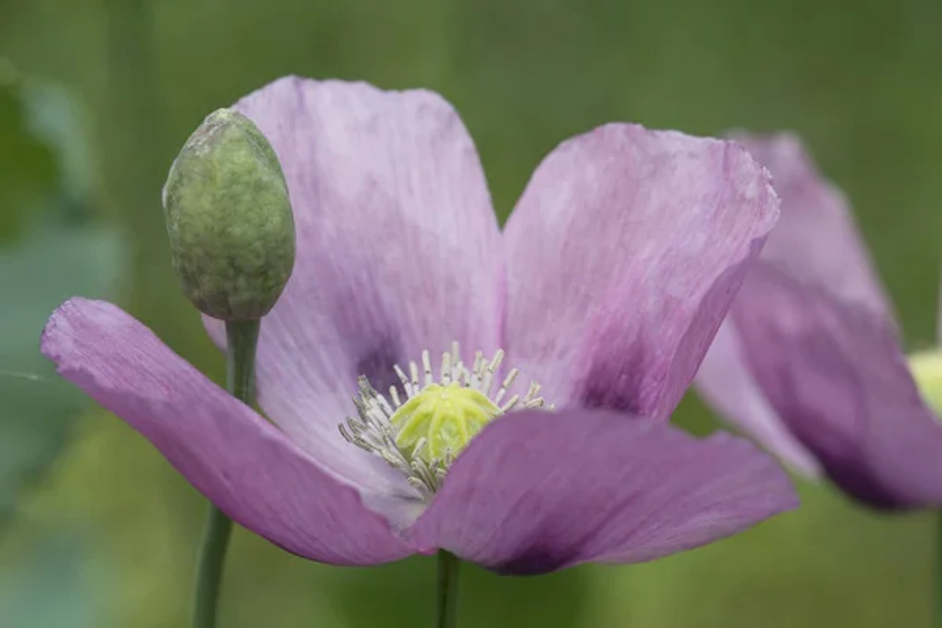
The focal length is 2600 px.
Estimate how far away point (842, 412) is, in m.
0.38
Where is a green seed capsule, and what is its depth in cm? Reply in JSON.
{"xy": [230, 219], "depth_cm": 28.5}
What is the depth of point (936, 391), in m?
0.43
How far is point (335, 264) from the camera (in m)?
0.35
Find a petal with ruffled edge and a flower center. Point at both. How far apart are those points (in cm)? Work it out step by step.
Petal with ruffled edge: pixel (371, 256), depth ~ 35.8 cm
Flower center: pixel (432, 415), depth ~ 34.4 cm
Gap in the image plane ~ 2.3 cm
Depth gap = 35.8 - 34.4 = 1.4 cm
Distance = sqrt(gap in the image plane**2 + depth gap**2) = sqrt(2.3**2 + 1.4**2) = 2.7 cm
